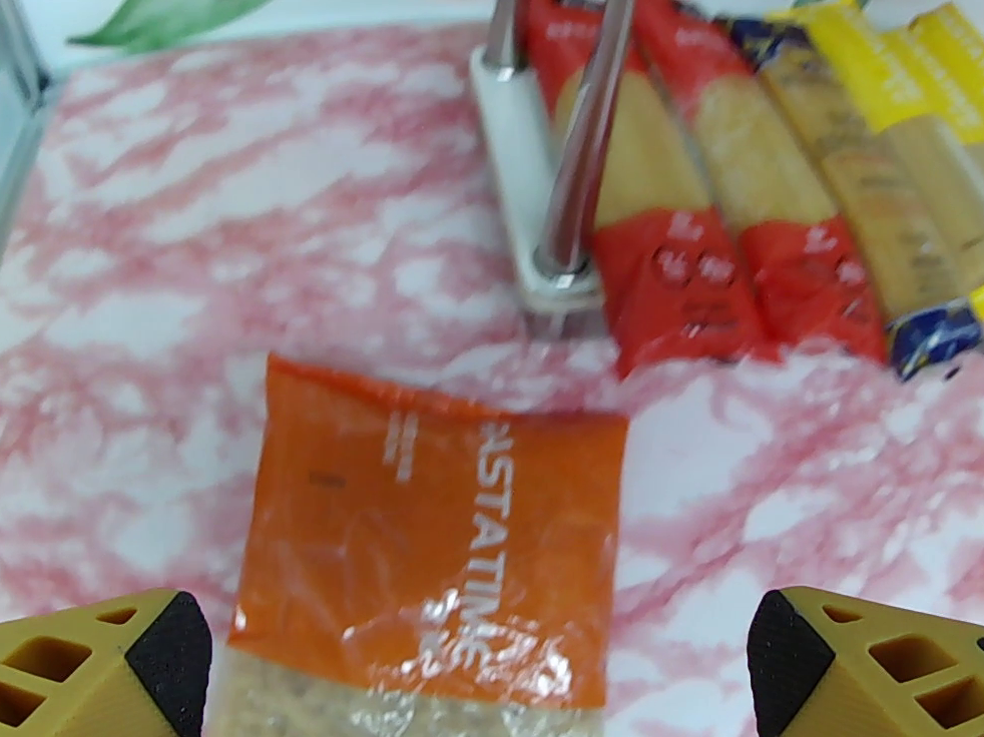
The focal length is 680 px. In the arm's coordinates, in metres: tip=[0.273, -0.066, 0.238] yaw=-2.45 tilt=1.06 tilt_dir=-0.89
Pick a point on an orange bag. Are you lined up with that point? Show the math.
Orange bag: pixel (423, 557)
Spot straight below the gripper: (434, 669)
Offset right in the image ≈ -0.004 m
Offset up in the image ≈ 0.049 m
Image right, in the arm's axes = (cos(yaw), sin(yaw)) = (cos(-2.45), sin(-2.45)) = (-0.770, -0.638)
Image up, in the arm's axes = (-sin(yaw), cos(yaw)) = (0.638, -0.770)
Move = offset right × image right + offset up × image up = -0.004 × (-0.770, -0.638) + 0.049 × (0.638, -0.770) = (0.034, -0.035) m
New position = tip + move = (0.273, -0.066) + (0.034, -0.035) = (0.307, -0.101) m
Length of the move = √(0.034² + (-0.035)²) = 0.049 m
Lined up (within 0.02 m)? 0.049 ≥ 0.02, so no
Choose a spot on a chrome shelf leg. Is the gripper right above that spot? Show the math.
Chrome shelf leg: pixel (594, 86)
Spot straight below the gripper: (434, 669)
Offset right in the image ≈ 0.054 m
Offset up in the image ≈ 0.173 m
Image right, in the arm's axes = (cos(yaw), sin(yaw)) = (cos(-2.45), sin(-2.45)) = (-0.770, -0.638)
Image up, in the arm's axes = (-sin(yaw), cos(yaw)) = (0.638, -0.770)
Move = offset right × image right + offset up × image up = 0.054 × (-0.770, -0.638) + 0.173 × (0.638, -0.770) = (0.069, -0.168) m
New position = tip + move = (0.273, -0.066) + (0.069, -0.168) = (0.342, -0.234) m
Length of the move = √(0.069² + (-0.168)²) = 0.182 m
Lined up (within 0.02 m)? 0.182 ≥ 0.02, so no
